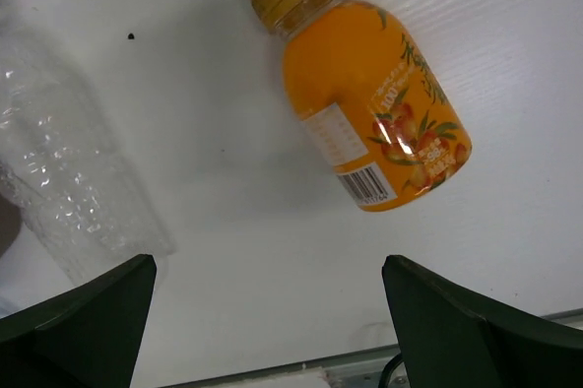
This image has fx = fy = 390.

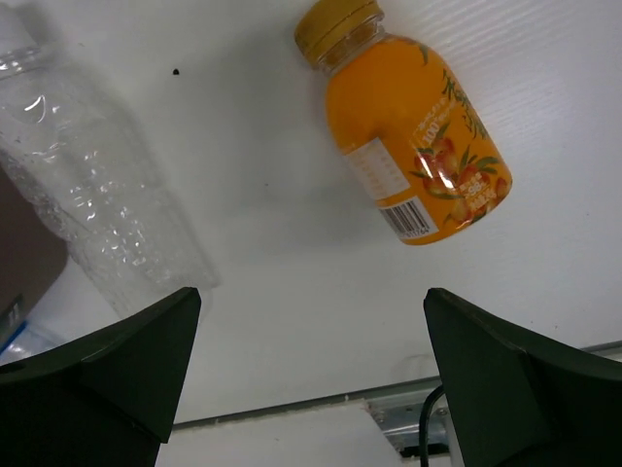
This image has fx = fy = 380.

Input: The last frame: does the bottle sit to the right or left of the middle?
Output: Left.
